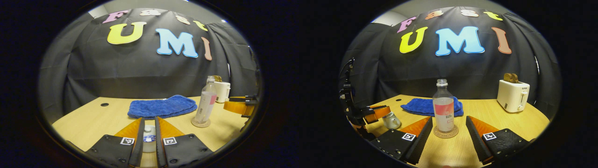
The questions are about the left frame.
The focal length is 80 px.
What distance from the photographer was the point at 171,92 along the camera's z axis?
22.95 inches

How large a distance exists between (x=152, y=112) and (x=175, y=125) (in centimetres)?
11.6

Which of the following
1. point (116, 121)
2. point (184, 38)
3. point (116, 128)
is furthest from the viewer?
point (184, 38)

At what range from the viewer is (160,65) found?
539mm

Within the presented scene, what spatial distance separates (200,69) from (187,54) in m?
0.192

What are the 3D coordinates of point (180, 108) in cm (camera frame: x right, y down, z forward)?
(15.3, 12.4, 33.7)

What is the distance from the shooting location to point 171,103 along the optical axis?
38.9 centimetres

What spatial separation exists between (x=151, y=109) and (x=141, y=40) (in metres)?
0.574

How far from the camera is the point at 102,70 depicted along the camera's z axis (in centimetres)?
49.0

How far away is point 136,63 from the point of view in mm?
521

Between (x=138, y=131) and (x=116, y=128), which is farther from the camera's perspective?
(x=116, y=128)

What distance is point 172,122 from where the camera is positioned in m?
0.269

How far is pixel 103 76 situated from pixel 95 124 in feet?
1.376

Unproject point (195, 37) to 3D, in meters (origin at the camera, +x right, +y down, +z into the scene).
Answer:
(0.470, -0.567, 0.493)

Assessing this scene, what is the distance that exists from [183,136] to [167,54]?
23.35 inches

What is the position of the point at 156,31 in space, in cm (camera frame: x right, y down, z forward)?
(6.5, -55.5, 49.5)

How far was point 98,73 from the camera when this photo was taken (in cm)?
48.7

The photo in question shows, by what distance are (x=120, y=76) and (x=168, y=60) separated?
39.0cm

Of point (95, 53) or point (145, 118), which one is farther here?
point (95, 53)

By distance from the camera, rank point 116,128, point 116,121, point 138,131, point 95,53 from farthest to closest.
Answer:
1. point 95,53
2. point 116,121
3. point 116,128
4. point 138,131

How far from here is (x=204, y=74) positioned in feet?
1.844

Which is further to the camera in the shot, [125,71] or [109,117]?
[125,71]

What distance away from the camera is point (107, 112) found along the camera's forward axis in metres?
0.323
